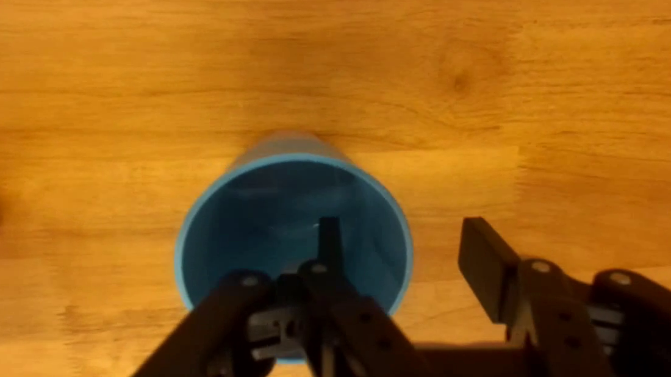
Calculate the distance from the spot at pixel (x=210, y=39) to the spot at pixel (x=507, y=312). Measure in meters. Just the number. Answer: 0.163
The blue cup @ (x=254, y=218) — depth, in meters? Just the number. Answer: 0.219
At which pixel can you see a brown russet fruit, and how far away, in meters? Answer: No brown russet fruit in this image
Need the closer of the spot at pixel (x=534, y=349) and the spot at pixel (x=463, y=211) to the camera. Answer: spot at pixel (x=534, y=349)
